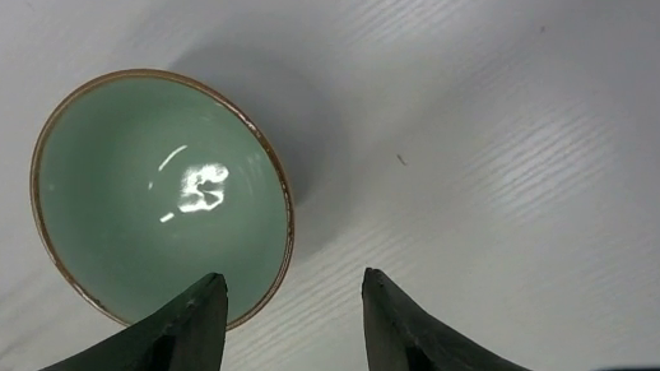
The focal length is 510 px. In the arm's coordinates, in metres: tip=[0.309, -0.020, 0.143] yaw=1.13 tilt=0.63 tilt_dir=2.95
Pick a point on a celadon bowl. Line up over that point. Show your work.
Celadon bowl: pixel (161, 190)
Spot straight below the gripper: (344, 195)
Gap right in the picture ≈ -0.095 m
Gap up in the picture ≈ 0.004 m
Picture right, in the arm's axes = (cos(yaw), sin(yaw)) = (cos(1.13), sin(1.13)) = (0.427, 0.904)
Picture up, in the arm's axes = (-sin(yaw), cos(yaw)) = (-0.904, 0.427)
Move = gap right × picture right + gap up × picture up = -0.095 × (0.427, 0.904) + 0.004 × (-0.904, 0.427) = (-0.044, -0.084) m
Target = tip + move = (0.309, -0.020) + (-0.044, -0.084) = (0.265, -0.104) m
Length of the move = √((-0.044)² + (-0.084)²) = 0.095 m
Already lined up (within 0.02 m)? 0.095 ≥ 0.02, so no
